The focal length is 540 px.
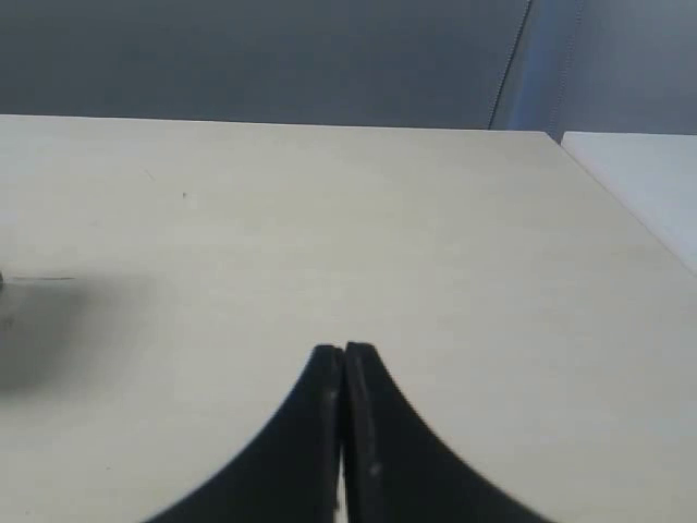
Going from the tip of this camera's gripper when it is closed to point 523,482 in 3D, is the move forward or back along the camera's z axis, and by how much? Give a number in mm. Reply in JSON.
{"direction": "forward", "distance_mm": 175}

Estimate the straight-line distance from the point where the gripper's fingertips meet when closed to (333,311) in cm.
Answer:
27.4

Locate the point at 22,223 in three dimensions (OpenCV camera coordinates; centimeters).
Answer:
(-26.8, -1.3, 44.8)

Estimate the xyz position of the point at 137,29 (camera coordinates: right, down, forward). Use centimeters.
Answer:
(-30.8, -30.9, 79.7)

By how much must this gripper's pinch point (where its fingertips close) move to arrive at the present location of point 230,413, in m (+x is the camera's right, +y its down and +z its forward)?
(-0.068, 0.070, 0.195)

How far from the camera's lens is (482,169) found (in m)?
0.60

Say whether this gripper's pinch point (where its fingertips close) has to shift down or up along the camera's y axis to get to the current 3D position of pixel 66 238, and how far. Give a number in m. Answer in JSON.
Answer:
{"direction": "up", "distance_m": 0.033}

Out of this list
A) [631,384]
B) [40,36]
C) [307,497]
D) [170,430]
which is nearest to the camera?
[307,497]

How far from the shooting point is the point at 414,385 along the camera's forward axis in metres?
0.34

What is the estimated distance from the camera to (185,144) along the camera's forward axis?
0.59 m

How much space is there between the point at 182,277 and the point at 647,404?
33.2 centimetres

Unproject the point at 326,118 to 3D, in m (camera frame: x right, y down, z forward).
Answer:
(-0.035, -0.202, 0.891)

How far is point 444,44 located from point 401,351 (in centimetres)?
61.9

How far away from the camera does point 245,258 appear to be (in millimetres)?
434

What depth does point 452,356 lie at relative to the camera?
1.201 ft

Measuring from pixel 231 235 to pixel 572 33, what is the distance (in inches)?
26.67

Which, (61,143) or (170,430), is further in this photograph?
(61,143)

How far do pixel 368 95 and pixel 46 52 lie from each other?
48.9cm

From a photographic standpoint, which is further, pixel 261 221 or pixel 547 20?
pixel 547 20

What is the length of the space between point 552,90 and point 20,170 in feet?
2.55

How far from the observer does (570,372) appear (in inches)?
14.33

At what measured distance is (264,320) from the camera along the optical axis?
0.38 meters

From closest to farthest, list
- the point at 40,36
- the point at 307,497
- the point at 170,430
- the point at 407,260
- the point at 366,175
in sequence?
1. the point at 307,497
2. the point at 170,430
3. the point at 407,260
4. the point at 366,175
5. the point at 40,36

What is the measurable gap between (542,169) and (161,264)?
0.42m

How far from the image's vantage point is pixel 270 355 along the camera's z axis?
1.160 ft

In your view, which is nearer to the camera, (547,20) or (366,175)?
(366,175)

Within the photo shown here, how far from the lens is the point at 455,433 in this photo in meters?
0.32
